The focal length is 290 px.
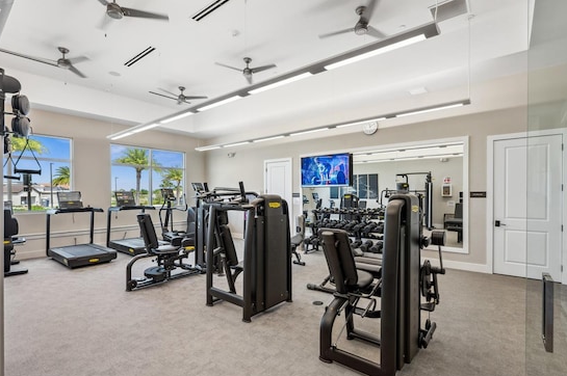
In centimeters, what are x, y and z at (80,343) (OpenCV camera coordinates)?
(-196, 152, 282)

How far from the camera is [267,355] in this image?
8.30 feet

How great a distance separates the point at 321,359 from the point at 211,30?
15.8ft

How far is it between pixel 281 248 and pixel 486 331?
239 cm

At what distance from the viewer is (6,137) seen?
251 cm

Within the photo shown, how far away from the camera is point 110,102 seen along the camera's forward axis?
774 cm

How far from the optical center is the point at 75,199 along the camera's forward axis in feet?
21.8

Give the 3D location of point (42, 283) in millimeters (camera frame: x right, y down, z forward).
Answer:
(-3922, 1560, 4788)

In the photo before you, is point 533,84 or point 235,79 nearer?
point 533,84

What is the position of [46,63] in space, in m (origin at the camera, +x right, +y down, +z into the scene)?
(-4.36, -2.28, 5.53)

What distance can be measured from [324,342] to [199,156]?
362 inches

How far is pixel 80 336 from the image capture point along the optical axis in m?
2.97

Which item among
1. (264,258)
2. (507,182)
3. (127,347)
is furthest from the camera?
(507,182)

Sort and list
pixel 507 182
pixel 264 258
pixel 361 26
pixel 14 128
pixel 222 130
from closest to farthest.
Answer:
pixel 14 128, pixel 264 258, pixel 361 26, pixel 507 182, pixel 222 130

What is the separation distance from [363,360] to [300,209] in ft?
19.4

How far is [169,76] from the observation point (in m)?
6.52

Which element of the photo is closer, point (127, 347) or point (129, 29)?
point (127, 347)

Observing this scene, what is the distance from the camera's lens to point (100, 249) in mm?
6432

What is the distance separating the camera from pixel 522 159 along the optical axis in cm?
481

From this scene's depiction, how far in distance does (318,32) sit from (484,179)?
396cm

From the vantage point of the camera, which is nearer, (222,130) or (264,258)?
(264,258)

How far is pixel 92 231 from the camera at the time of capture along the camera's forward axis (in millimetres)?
7135

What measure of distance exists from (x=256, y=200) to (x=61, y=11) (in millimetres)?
4036
